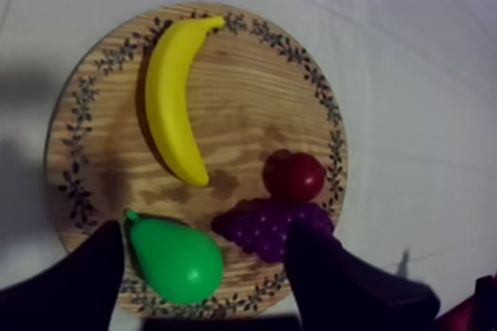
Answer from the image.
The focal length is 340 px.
Operator: Would a person facing the camera need to reach to their left to get the banana at (169, 106)?
Robot: No
Operator: Say the board at (81, 132) is blown leftward. Does it drift toward the middle or the edge of the image?
Robot: The edge
